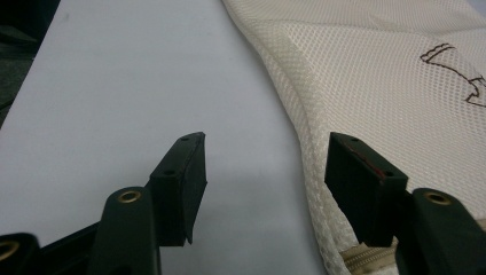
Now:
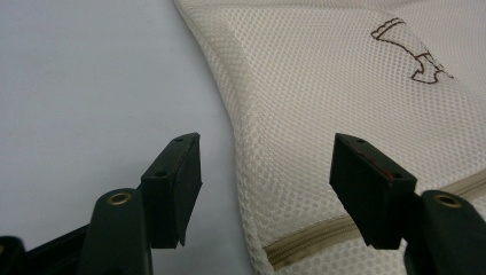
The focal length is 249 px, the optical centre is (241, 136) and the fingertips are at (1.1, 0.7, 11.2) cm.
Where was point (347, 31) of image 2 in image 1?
[398, 53]
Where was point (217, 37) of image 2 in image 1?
[279, 48]
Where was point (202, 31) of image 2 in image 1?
[264, 42]
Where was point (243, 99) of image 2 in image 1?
[310, 105]
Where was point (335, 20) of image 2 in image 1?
[386, 41]
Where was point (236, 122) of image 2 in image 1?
[302, 126]
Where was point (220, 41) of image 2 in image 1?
[283, 52]
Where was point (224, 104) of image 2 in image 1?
[285, 111]
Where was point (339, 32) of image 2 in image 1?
[390, 53]
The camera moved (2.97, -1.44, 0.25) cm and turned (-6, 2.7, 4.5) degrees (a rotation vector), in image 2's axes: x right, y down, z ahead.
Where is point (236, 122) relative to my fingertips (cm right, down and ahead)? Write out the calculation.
Match in image 1: (302, 126)
Lens distortion: small
Without the rotation = (302, 126) rotated by (6, -2.7, -4.5) degrees = (288, 96)
Parallax in x = 288 - 236 = 52 px
Pixels from centre = 288 - 241 = 47 px
Depth = (focal length * move right - pixels from centre * move ahead) / parallax = (249 * 2.97 - 47 * 0.25) / 52 = (739.53 - 11.75) / 52 = 727.78 / 52 = 14.0 cm
Right of the camera = (x - centre x) * depth / focal length = (236 - 241) * 14.0 / 249 = -0.3 cm
Down from the camera = (y - centre y) * depth / focal length = (122 - 136) * 14.0 / 249 = -0.8 cm
Offset = (right, down, depth) - fingertips = (-0.3, -0.8, 14.0) - (1.1, 0.7, 11.2) = (-1.4, -1.5, 2.8) cm
If I closed now, would that point be between the fingertips? no
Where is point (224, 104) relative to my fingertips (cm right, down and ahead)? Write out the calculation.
Match in image 1: (285, 111)
Lens distortion: small
Without the rotation = (285, 111) rotated by (6, -2.7, -4.5) degrees = (270, 82)
Parallax in x = 270 - 224 = 46 px
Pixels from centre = 270 - 241 = 29 px
Depth = (focal length * move right - pixels from centre * move ahead) / parallax = (249 * 2.97 - 29 * 0.25) / 46 = (739.53 - 7.25) / 46 = 732.28 / 46 = 15.9 cm
Right of the camera = (x - centre x) * depth / focal length = (224 - 241) * 15.9 / 249 = -1.1 cm
Down from the camera = (y - centre y) * depth / focal length = (104 - 136) * 15.9 / 249 = -2.0 cm
Offset = (right, down, depth) - fingertips = (-1.1, -2.0, 15.9) - (1.1, 0.7, 11.2) = (-2.2, -2.7, 4.7) cm
If I closed now, would that point be between the fingertips? no
